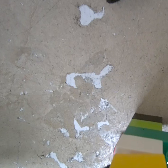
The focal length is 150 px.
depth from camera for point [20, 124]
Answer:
approx. 24.4 cm
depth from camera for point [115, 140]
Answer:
approx. 18.4 cm
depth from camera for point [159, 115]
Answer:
approx. 15.6 cm
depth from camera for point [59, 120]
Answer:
approx. 21.6 cm
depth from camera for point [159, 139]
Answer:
approx. 11.0 cm
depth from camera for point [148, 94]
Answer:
approx. 16.0 cm
